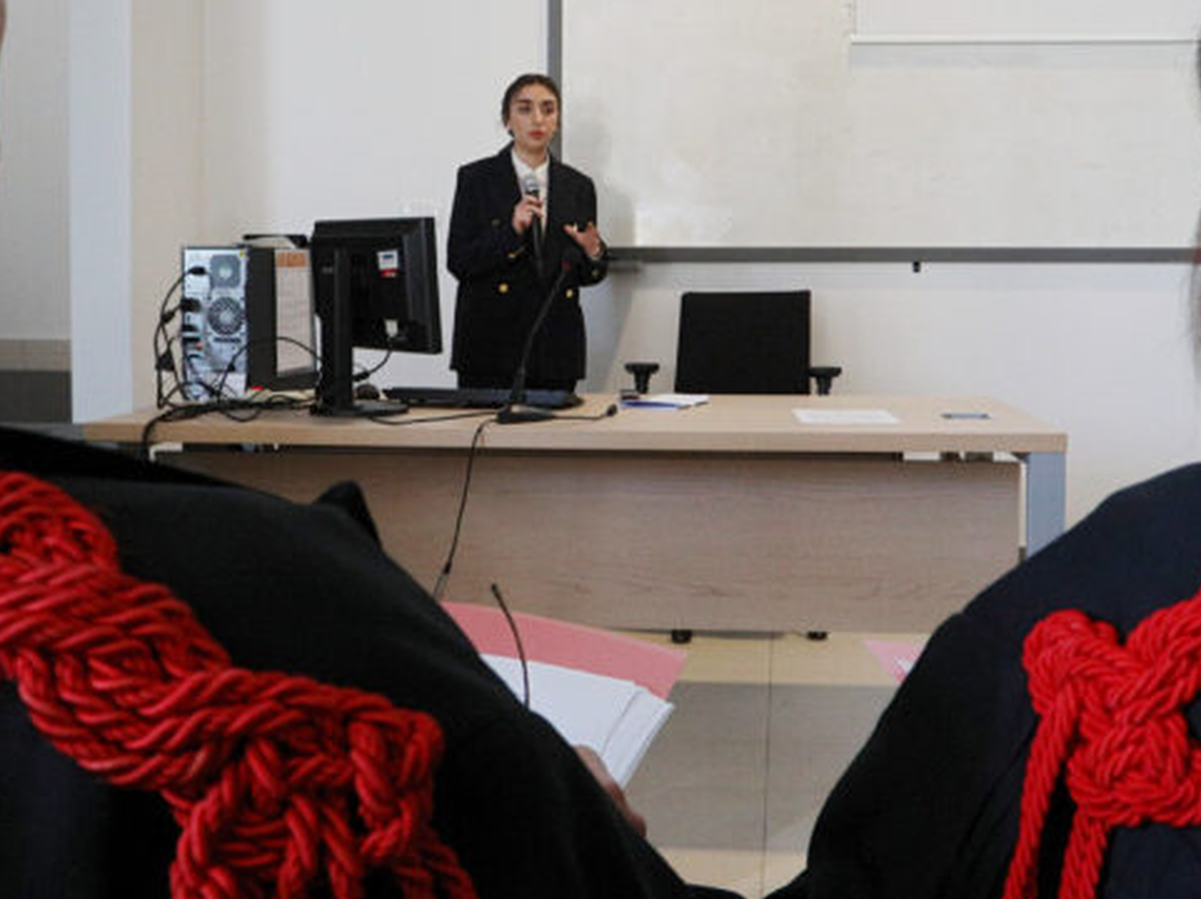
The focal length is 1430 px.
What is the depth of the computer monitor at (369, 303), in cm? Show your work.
Edges: (343, 220), (352, 411)
Real span ~ 37.8 cm
Span in the image = sqrt((352 - 343)**2 + (411 - 220)**2) = 191 px
Depth = focal length * real span / span in the image = 1430 * 37.8 / 191 = 283.0 cm
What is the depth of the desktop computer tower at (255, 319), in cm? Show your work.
Edges: (245, 240), (245, 398)
Real span ~ 31.5 cm
Span in the image = 398 - 240 = 158 px
Depth = focal length * real span / span in the image = 1430 * 31.5 / 158 = 285.1 cm
